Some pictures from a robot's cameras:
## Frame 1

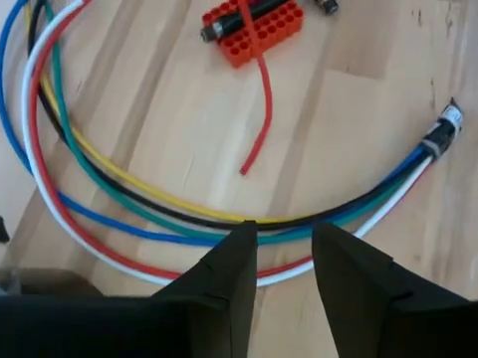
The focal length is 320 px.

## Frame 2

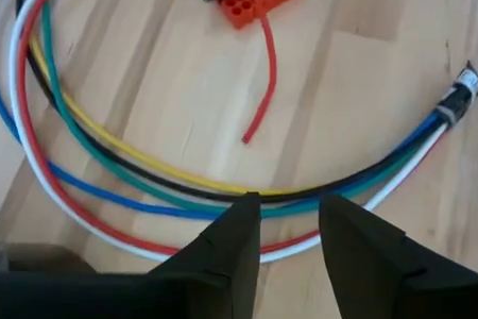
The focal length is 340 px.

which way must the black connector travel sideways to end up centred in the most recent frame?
left
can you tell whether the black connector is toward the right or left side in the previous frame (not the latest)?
right
